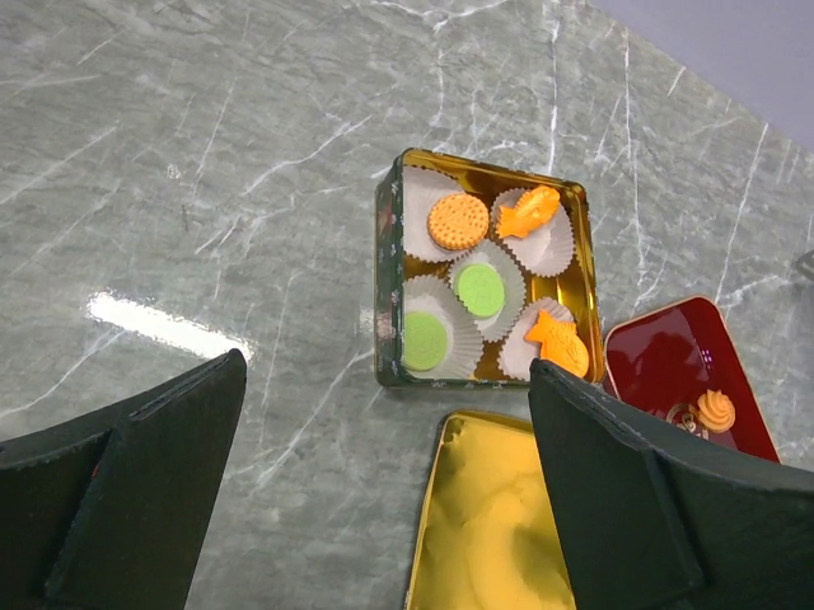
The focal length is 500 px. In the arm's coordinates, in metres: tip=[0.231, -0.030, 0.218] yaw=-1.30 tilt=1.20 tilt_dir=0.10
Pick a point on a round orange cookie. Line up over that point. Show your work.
Round orange cookie: pixel (459, 216)
Spot straight below the gripper: (274, 411)
Offset right in the picture ~ 0.126 m
Offset up in the picture ~ 0.156 m
Picture right, in the arm's axes = (cos(yaw), sin(yaw)) = (cos(-1.30), sin(-1.30)) = (0.267, -0.964)
Picture up, in the arm's axes = (-sin(yaw), cos(yaw)) = (0.964, 0.267)
Move = offset right * picture right + offset up * picture up = 0.126 * (0.267, -0.964) + 0.156 * (0.964, 0.267) = (0.184, -0.080) m
Target = tip + move = (0.231, -0.030) + (0.184, -0.080) = (0.415, -0.110) m
Length of the move = sqrt(0.184**2 + (-0.080)**2) = 0.201 m
Lined up before the move (within 0.02 m)? 0.201 >= 0.02, so no
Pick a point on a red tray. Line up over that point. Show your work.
Red tray: pixel (670, 355)
Spot straight below the gripper: (274, 411)
Offset right in the picture ~ 0.371 m
Offset up in the picture ~ 0.069 m
Picture right, in the arm's axes = (cos(yaw), sin(yaw)) = (cos(-1.30), sin(-1.30)) = (0.267, -0.964)
Picture up, in the arm's axes = (-sin(yaw), cos(yaw)) = (0.964, 0.267)
Move = offset right * picture right + offset up * picture up = 0.371 * (0.267, -0.964) + 0.069 * (0.964, 0.267) = (0.166, -0.339) m
Target = tip + move = (0.231, -0.030) + (0.166, -0.339) = (0.397, -0.369) m
Length of the move = sqrt(0.166**2 + (-0.339)**2) = 0.377 m
Lined up before the move (within 0.02 m)? 0.377 >= 0.02, so no
